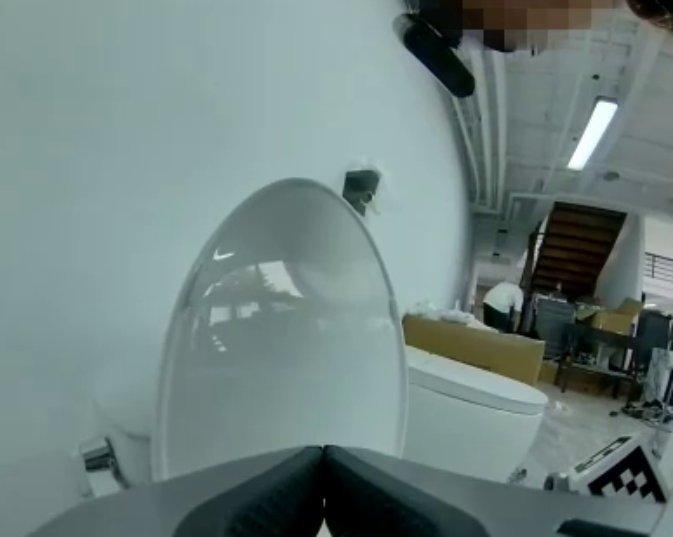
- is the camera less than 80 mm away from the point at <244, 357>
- No
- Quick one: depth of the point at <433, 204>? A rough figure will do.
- Roughly 1985 mm
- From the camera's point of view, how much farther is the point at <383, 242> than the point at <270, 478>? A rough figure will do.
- Roughly 1183 mm
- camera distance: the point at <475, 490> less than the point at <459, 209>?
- Yes
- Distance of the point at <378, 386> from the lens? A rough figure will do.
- Roughly 347 mm
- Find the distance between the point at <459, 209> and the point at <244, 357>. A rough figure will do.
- Roughly 3333 mm
